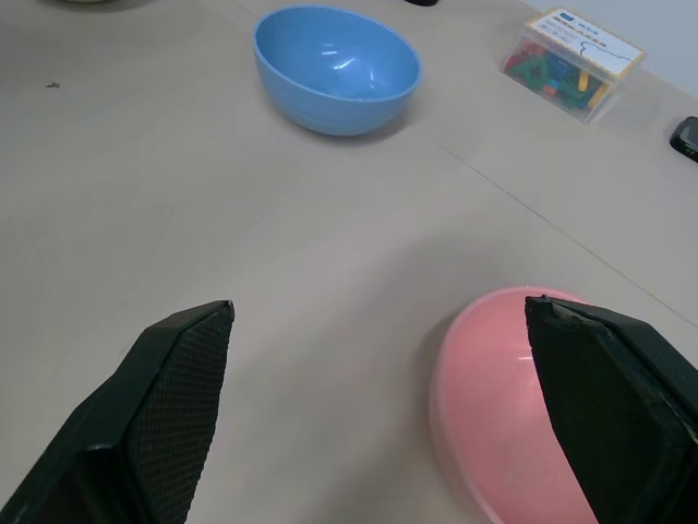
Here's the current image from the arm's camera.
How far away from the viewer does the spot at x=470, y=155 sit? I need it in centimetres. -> 40.3 centimetres
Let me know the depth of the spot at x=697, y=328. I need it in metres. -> 0.339 metres
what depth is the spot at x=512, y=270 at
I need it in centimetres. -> 33.0 centimetres
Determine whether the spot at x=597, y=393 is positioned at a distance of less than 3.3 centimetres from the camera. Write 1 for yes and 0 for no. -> 0
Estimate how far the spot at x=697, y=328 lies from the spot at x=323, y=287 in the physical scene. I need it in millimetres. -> 303 millimetres
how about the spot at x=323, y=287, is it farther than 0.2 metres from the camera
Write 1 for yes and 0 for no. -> 1
